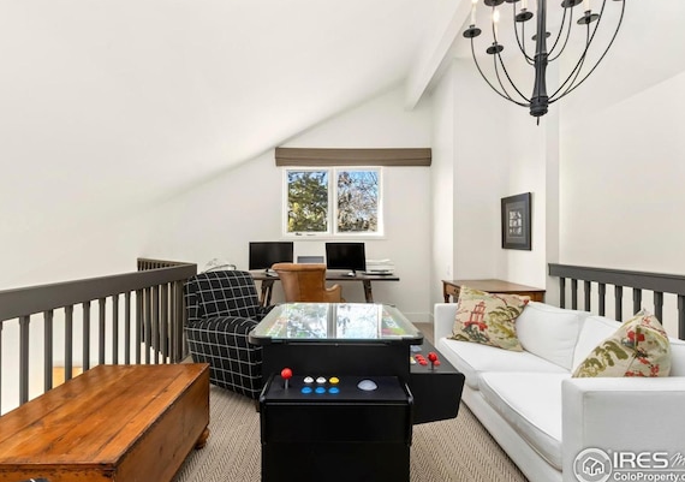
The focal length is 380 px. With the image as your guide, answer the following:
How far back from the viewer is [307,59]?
3.18m

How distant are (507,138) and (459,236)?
1182mm

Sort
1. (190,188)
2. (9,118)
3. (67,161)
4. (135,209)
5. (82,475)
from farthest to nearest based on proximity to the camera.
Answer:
1. (190,188)
2. (135,209)
3. (67,161)
4. (9,118)
5. (82,475)

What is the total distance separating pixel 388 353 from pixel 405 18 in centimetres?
307

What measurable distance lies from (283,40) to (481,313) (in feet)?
7.92

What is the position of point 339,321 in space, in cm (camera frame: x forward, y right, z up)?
(179, -2, -38)

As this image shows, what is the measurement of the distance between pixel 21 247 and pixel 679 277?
452cm

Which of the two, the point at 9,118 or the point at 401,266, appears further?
the point at 401,266

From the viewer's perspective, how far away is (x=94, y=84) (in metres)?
2.11

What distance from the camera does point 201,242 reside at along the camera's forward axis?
16.7 ft

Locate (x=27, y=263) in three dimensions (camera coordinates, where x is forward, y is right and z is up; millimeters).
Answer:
(3052, -2572, -188)

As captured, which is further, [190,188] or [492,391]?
[190,188]

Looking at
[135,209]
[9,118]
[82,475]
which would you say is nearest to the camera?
[82,475]

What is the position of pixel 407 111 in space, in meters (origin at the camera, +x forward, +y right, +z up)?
(5.24, 0.89, 1.76)

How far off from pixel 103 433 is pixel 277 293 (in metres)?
3.85

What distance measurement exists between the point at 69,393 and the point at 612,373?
2.26m

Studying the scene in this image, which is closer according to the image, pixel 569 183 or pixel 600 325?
pixel 600 325

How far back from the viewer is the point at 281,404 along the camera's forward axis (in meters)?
1.27

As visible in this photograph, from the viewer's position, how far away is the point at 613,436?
1229 millimetres

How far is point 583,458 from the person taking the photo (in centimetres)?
125

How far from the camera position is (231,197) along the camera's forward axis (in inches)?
202

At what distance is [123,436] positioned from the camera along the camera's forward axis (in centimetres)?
125

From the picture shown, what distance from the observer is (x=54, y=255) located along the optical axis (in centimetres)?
335
